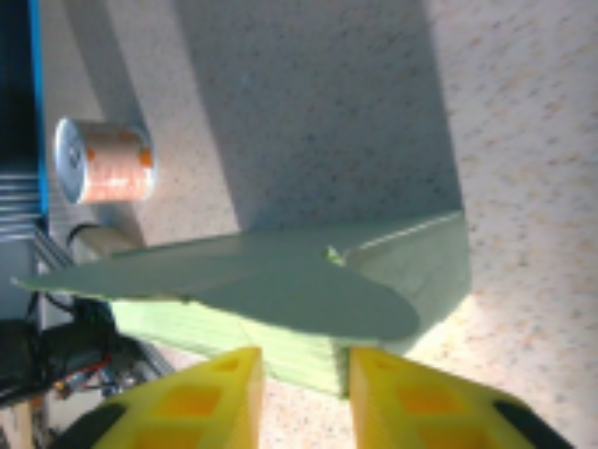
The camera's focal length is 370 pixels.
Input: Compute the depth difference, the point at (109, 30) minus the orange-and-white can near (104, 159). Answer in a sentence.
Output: The camera's distance to the point at (109, 30) is greater than its distance to the orange-and-white can near (104, 159) by 6.3 centimeters.
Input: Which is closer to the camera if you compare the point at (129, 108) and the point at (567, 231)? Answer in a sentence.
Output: From the camera's viewpoint, the closer of the point at (129, 108) and the point at (567, 231) is the point at (567, 231).
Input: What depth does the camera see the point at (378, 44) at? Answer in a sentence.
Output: From the lens, the point at (378, 44) is about 18.3 centimeters away.
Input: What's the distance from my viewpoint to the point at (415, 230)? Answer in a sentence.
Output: In this image, the depth of the point at (415, 230) is roughly 13.3 centimeters.
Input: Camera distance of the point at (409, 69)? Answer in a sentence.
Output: The scene depth at the point at (409, 69) is 17.5 centimeters.
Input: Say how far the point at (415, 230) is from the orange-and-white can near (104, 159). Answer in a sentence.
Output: Going straight from the point at (415, 230) to the orange-and-white can near (104, 159) covers 28.0 centimeters.
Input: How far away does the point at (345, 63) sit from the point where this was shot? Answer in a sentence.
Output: As far as I can tell, the point at (345, 63) is 19.7 centimeters from the camera.
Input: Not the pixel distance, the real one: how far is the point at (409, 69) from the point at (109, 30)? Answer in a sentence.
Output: The segment joining the point at (409, 69) and the point at (109, 30) has a length of 34.3 centimeters.
